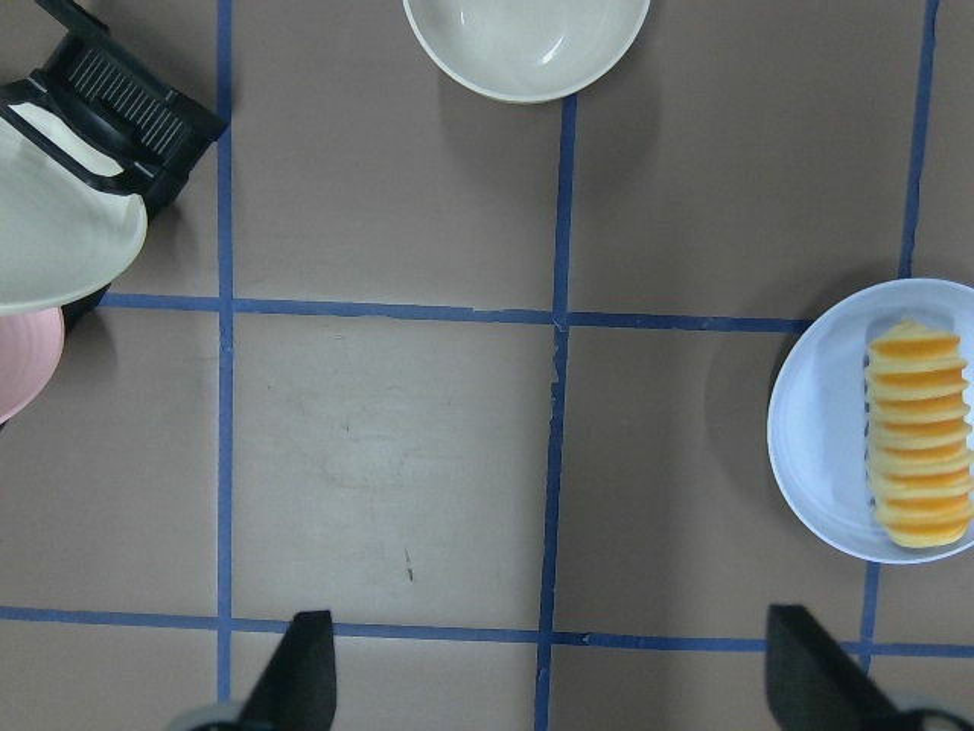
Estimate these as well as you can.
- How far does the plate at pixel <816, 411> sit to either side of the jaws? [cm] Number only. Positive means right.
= 21.9
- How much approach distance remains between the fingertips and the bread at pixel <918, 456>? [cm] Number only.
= 30.8
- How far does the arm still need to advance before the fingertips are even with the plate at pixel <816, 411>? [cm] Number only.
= 35.1
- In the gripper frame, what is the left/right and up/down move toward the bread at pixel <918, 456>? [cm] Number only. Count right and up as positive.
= [26.9, -3.6]
